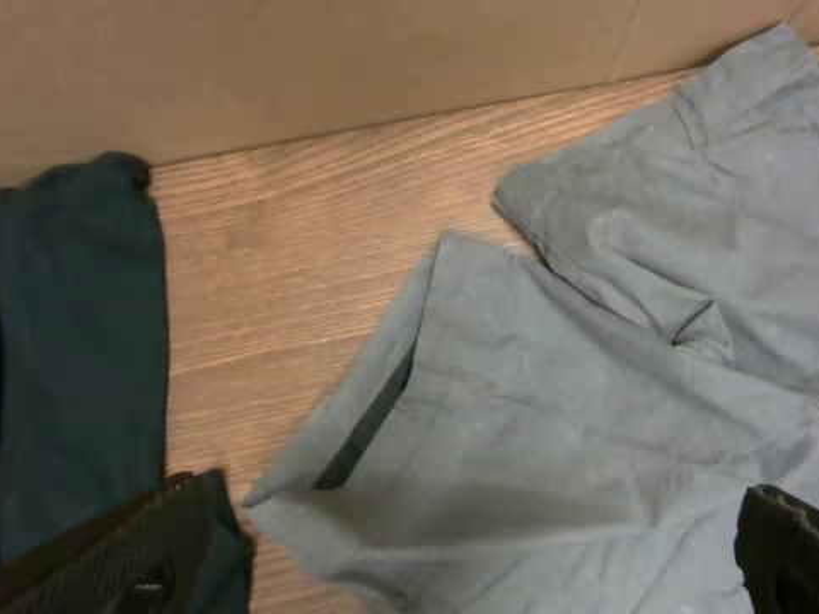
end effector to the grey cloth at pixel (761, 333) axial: 0.271 m
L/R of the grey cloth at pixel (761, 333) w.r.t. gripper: right
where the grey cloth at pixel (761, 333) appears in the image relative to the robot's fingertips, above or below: above
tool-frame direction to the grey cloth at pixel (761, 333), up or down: down
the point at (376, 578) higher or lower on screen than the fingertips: lower
